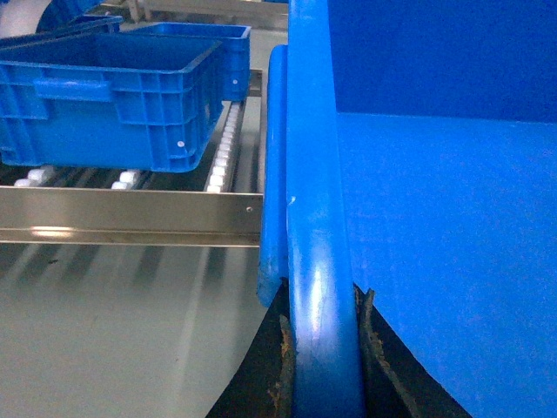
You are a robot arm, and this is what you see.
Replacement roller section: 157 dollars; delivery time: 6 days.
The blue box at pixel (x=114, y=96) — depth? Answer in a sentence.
That's 51.1cm.
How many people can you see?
None
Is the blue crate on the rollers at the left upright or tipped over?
It is standing upright.
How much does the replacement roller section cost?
The replacement roller section costs 157 dollars.
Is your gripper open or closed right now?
Closed on something blue
